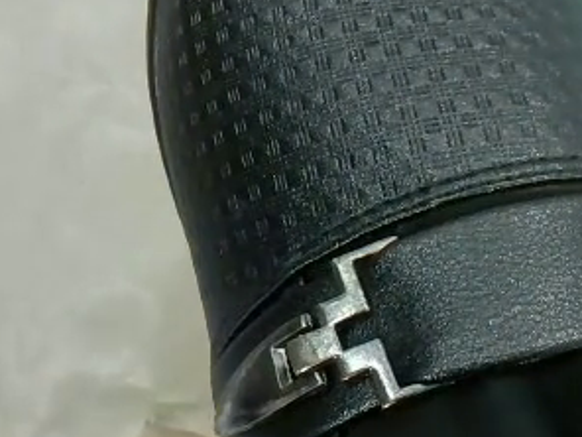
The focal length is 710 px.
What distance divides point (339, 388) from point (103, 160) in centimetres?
22.4

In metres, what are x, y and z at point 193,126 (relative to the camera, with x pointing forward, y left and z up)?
(0.115, 0.016, 0.015)

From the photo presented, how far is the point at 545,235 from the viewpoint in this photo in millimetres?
92

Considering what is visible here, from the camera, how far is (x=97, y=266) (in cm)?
30.1

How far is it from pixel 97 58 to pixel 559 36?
0.717ft

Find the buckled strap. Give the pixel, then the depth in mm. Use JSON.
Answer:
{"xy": [345, 353], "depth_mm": 92}

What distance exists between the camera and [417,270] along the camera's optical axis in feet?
0.30

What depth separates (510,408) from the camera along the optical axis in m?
0.09

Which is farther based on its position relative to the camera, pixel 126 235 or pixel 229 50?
pixel 126 235

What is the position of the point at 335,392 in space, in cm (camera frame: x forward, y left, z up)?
(9.2, -0.6, -2.3)

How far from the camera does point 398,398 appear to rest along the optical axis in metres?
0.09

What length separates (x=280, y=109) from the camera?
105mm

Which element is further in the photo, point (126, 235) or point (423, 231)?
point (126, 235)

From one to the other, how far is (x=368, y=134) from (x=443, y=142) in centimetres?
1.0

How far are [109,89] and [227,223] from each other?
19.8 cm

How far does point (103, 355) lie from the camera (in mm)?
303

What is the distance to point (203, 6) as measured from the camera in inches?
4.48
